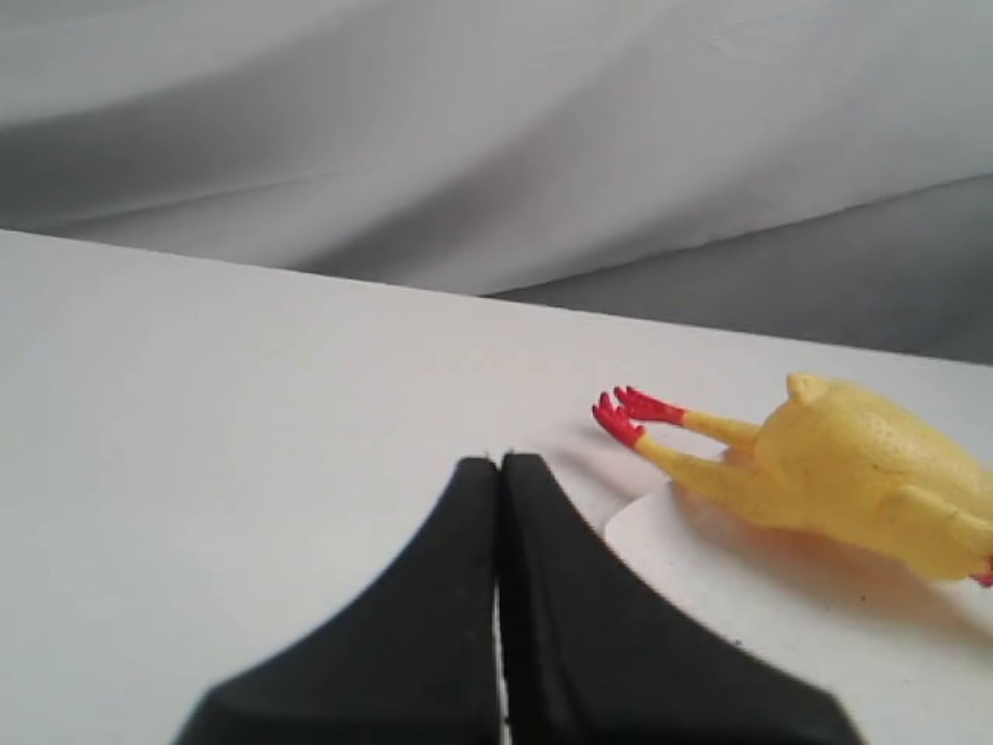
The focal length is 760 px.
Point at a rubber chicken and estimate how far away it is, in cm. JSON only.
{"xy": [869, 474], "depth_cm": 37.2}
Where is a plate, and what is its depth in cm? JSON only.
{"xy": [730, 582], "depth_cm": 39.5}
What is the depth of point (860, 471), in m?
0.374
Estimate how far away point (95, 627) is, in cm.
33.9
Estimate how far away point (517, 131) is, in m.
0.815
